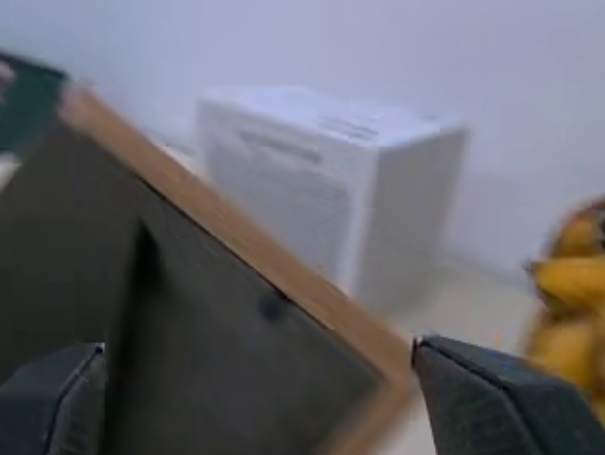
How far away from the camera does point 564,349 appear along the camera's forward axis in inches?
15.28

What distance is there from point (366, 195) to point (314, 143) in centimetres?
5.6

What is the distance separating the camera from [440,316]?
58.7 centimetres

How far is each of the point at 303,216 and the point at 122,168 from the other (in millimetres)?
312

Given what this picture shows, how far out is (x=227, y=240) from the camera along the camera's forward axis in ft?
0.641

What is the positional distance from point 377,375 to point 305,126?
0.330 meters

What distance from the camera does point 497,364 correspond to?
0.089m

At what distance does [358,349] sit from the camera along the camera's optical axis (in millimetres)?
187

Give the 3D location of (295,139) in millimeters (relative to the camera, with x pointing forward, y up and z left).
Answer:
(502, 56, 5)

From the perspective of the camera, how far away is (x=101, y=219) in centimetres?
20.0

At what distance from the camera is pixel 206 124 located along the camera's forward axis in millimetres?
548

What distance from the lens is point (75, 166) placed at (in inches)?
8.00

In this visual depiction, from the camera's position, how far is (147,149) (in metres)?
0.201

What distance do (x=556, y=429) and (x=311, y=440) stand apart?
118 mm

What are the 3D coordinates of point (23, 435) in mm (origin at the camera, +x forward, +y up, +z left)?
(69, -20, 27)

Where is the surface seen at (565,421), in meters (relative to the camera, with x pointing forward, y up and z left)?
(0.076, -0.019, -0.026)

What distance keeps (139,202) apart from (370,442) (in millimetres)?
85

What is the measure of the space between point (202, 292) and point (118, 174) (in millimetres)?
40
